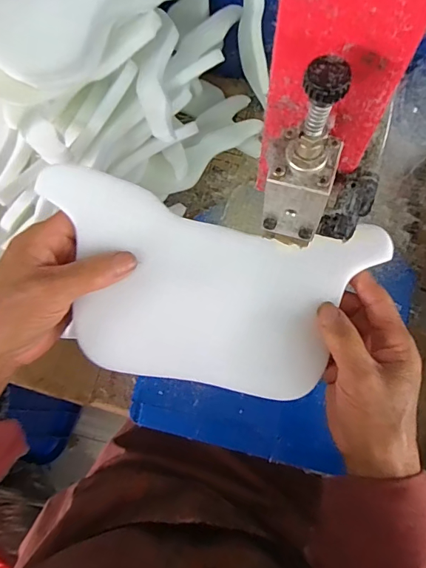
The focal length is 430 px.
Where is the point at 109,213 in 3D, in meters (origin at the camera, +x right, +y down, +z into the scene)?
(-0.074, -0.050, 0.304)

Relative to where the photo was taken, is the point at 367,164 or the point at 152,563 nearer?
the point at 367,164

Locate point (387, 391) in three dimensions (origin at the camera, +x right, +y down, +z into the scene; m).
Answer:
(0.119, 0.073, 0.293)

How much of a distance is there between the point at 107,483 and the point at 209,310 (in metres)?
0.32

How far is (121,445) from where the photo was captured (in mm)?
596

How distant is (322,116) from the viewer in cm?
19.5

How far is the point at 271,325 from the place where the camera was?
32.9 centimetres

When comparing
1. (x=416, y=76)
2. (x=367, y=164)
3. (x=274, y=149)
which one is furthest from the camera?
(x=416, y=76)

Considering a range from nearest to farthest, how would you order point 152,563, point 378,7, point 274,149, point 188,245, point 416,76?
point 378,7
point 274,149
point 188,245
point 152,563
point 416,76

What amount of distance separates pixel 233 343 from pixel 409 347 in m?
0.13

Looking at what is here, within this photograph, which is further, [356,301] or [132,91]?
[132,91]

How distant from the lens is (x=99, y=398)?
0.51 meters

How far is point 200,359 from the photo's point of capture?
322mm

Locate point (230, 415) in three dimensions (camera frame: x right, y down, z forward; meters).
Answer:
(0.020, 0.151, 0.492)

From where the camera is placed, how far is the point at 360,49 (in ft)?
0.59

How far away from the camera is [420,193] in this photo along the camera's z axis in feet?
1.85

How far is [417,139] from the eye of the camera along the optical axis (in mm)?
493

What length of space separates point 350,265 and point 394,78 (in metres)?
0.16

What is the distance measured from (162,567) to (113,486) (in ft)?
0.45

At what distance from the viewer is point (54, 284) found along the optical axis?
0.923ft

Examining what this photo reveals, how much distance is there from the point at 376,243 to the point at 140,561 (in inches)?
14.08

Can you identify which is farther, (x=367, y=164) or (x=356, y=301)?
(x=356, y=301)

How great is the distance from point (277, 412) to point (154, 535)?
0.600 ft
